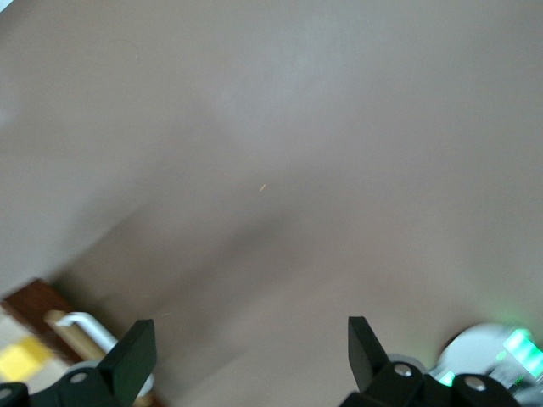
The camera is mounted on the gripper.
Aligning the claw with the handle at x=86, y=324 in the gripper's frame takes 10.5 inches to the left and 6.2 inches down.
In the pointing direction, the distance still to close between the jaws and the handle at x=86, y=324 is 12.2 inches.
